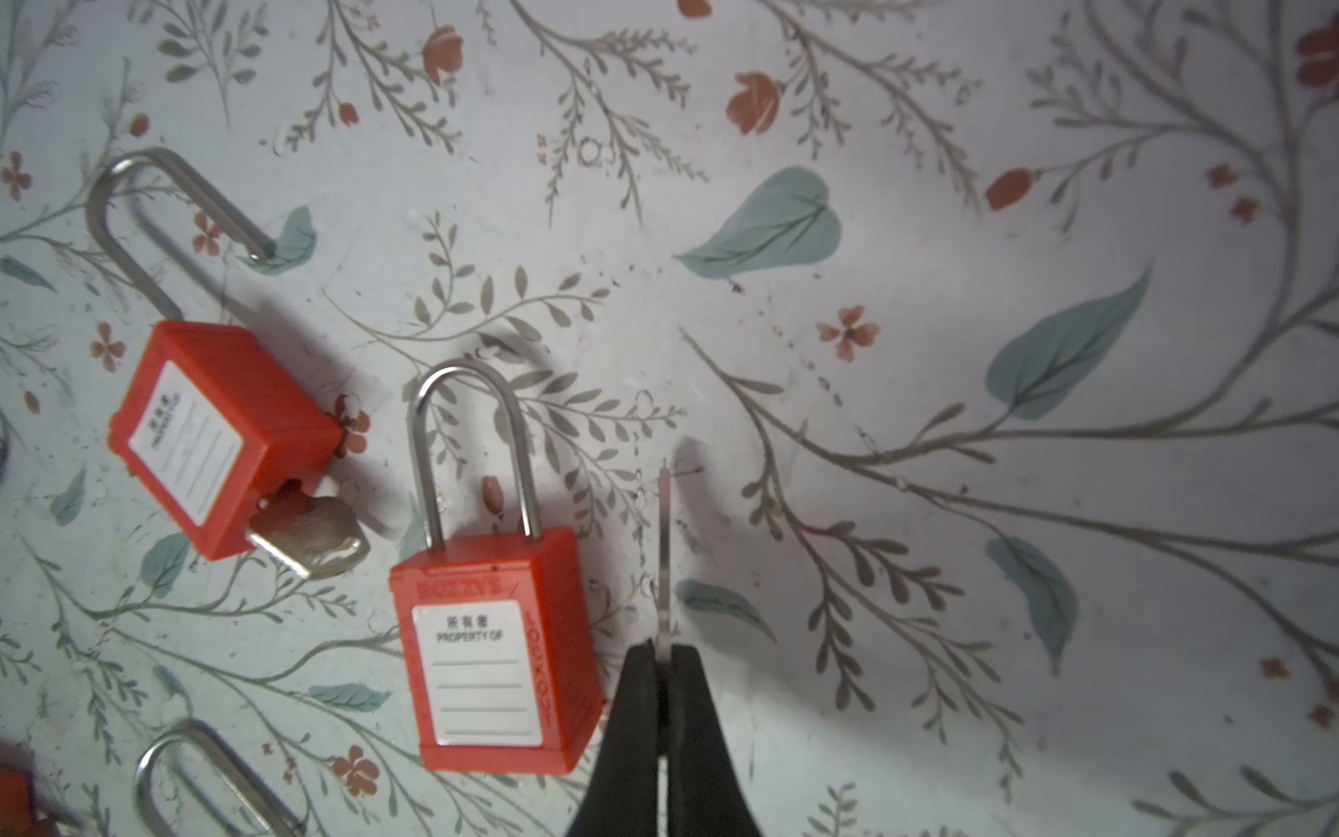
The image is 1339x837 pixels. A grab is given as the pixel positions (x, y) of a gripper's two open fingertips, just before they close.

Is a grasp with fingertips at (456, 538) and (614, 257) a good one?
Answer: No

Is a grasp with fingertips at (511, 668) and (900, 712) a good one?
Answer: No

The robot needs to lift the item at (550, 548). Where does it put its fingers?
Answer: [[396, 559], [614, 533]]

